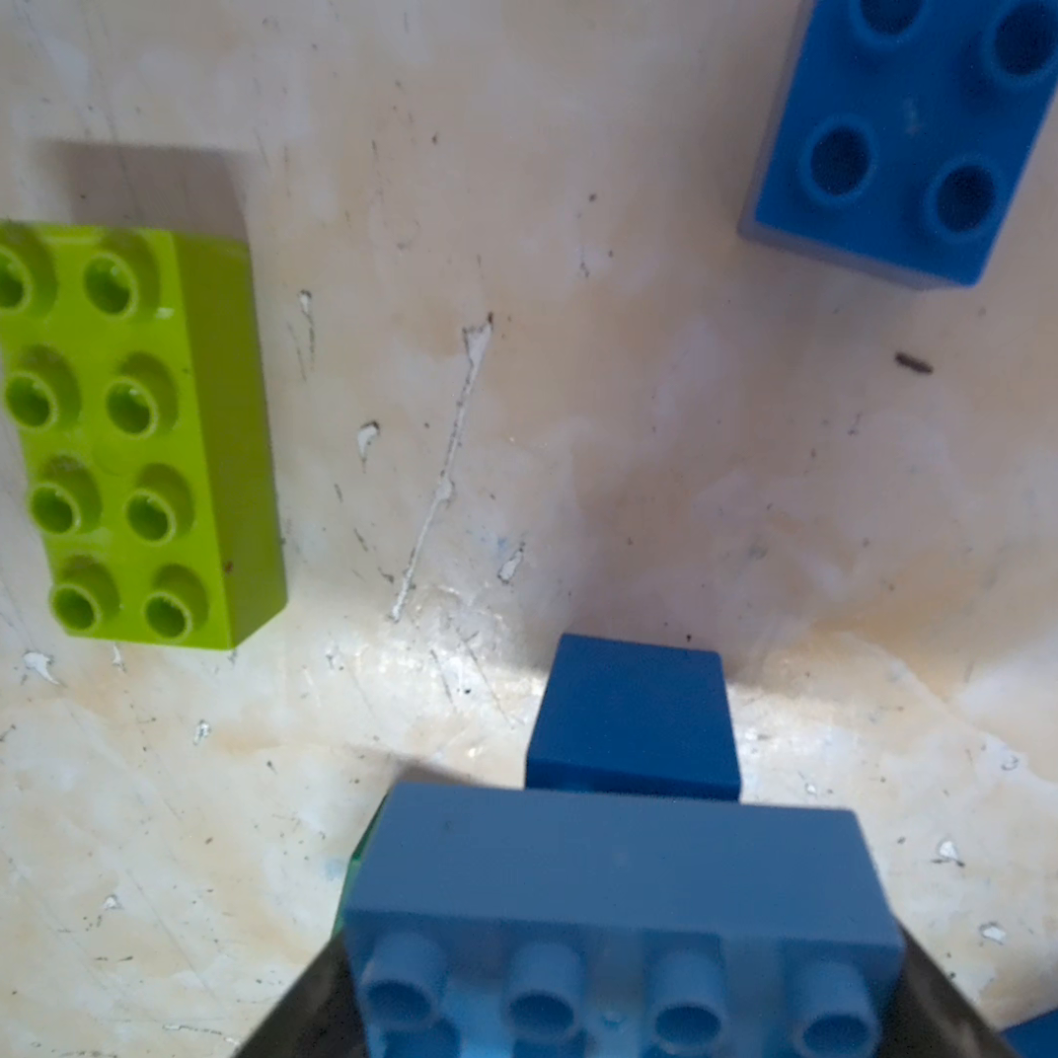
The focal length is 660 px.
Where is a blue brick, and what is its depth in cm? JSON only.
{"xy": [914, 105], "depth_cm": 8.2}
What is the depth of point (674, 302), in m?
0.111
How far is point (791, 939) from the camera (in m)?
0.074
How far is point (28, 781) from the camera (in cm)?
15.6
